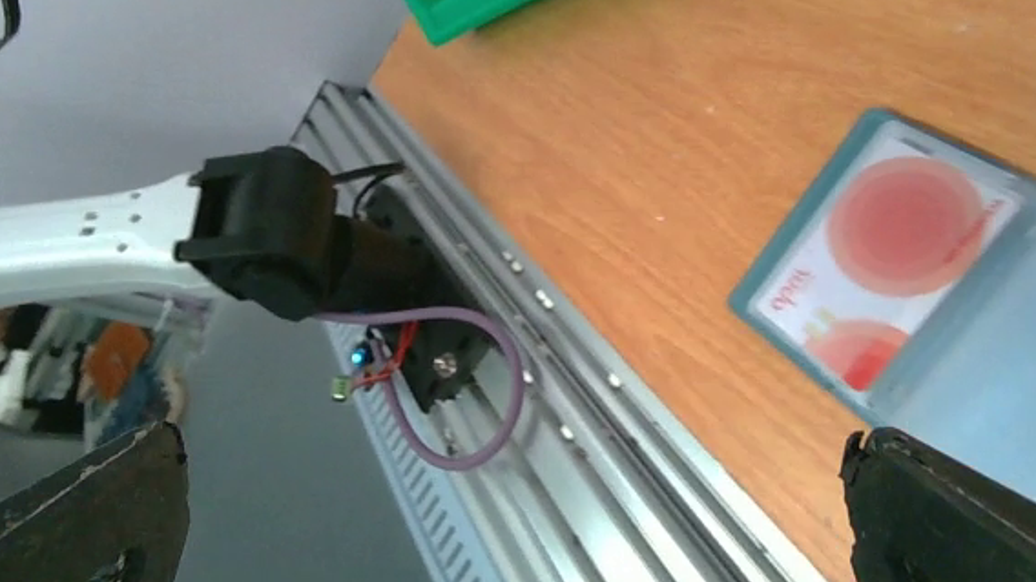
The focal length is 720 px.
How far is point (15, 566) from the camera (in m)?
0.064
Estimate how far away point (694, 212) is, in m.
0.351
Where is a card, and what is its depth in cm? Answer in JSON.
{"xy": [909, 221], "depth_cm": 26.2}
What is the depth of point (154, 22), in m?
0.635
